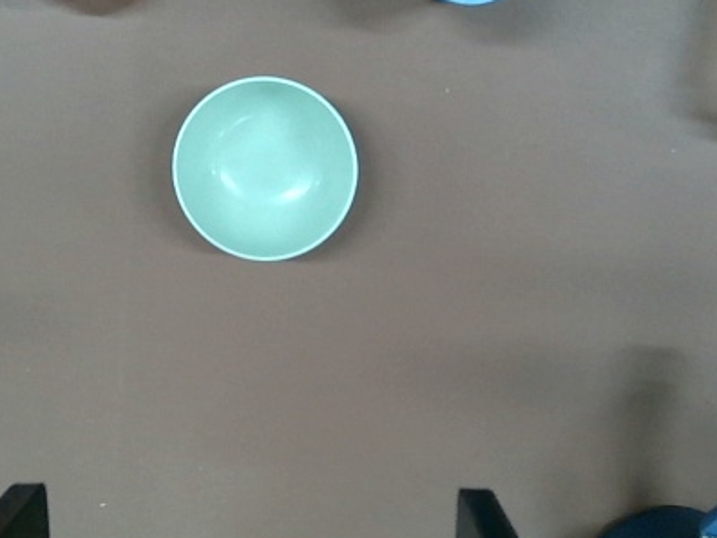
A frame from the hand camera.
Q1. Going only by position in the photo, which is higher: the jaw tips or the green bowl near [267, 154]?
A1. the green bowl near [267, 154]

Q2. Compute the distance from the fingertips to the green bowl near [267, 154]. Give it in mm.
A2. approximately 411 millimeters

